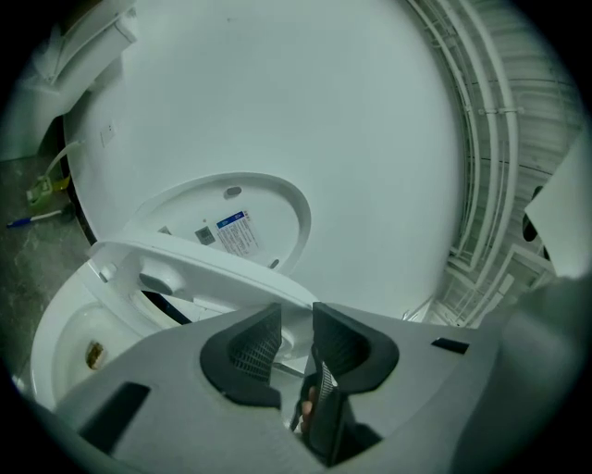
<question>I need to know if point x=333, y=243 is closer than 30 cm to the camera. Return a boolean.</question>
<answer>false</answer>
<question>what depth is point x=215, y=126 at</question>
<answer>Depth: 29.3 cm.</answer>
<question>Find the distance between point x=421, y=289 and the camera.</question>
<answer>Estimated at 112.4 cm.</answer>
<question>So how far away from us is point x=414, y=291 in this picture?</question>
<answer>It's roughly 106.7 cm from the lens.</answer>
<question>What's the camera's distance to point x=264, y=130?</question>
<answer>Maybe 33.8 cm.</answer>
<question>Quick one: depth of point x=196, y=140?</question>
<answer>About 28.7 cm from the camera.</answer>
